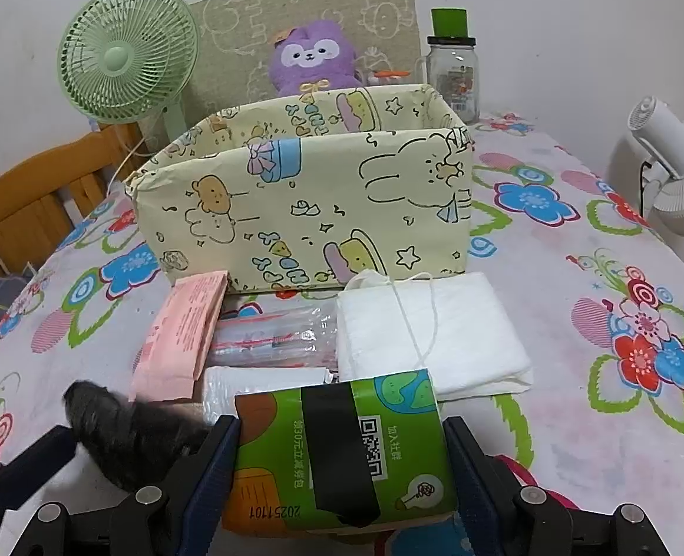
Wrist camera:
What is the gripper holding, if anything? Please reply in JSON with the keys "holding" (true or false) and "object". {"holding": true, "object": "green printed pack with a black strip and a QR code"}
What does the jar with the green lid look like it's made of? It looks like clear glass or clear plastic.
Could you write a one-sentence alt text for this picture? A robot gripper holds a green printed pack above a flowery tablecloth, with a cartoon-print bin, a purple plush toy and a green fan behind it.
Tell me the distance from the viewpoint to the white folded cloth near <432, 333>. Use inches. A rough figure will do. 6 inches
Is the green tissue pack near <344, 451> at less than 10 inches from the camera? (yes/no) yes
